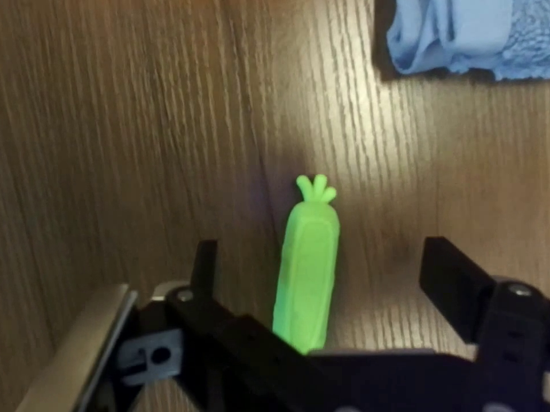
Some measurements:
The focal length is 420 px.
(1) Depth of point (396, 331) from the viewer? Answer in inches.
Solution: Its depth is about 7 in.
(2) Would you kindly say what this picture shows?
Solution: The picture shows a gripper's view of a long green object on a wood-grain surface, with a blue cloth nearby.
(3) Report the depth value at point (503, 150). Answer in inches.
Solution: Around 7 in.
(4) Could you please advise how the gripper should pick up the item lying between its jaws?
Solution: Grip it gently by its long sides.
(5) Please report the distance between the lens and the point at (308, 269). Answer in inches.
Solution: Close to 7 in.
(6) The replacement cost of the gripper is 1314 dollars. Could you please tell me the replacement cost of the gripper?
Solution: 1314 dollars
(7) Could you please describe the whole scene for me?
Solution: A bright green, elongated object with small prongs at its top lies on a brown wood-grain surface, between the dark jaws of a gripper. A folded or bunched piece of blue cloth sits in the top right corner. Light reflects off the surface near the cloth.
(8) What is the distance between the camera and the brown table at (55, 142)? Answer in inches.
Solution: Roughly 7 in from the viewpoint.
